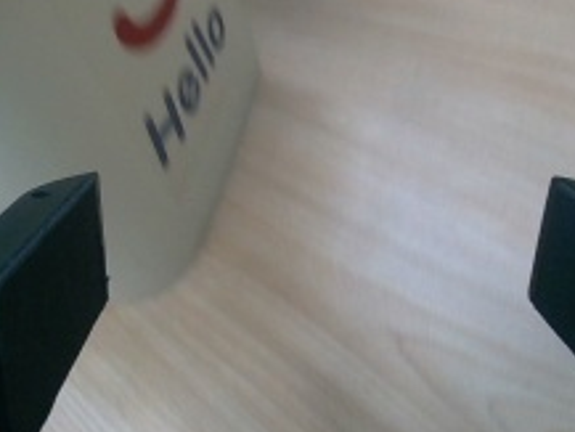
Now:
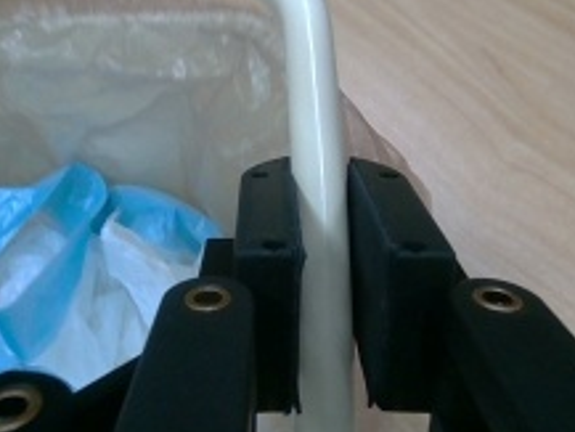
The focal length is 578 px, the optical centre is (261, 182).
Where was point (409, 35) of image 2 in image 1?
out of view
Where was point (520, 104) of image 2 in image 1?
out of view
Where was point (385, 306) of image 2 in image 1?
on the gripper
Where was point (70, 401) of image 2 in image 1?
on the gripper
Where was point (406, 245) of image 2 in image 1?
on the gripper
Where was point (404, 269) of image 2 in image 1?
on the gripper
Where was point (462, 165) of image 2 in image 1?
out of view
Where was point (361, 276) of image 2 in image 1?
on the gripper
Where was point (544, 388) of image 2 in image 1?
on the gripper
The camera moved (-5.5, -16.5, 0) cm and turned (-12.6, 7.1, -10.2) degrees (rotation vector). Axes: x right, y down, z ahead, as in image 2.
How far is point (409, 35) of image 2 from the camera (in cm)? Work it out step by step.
Same point in image 1: out of view, so can't triangulate
Depth by eye: about 31.5 cm
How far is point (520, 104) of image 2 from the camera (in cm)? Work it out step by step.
Same point in image 1: out of view, so can't triangulate
Depth by eye: about 29.0 cm
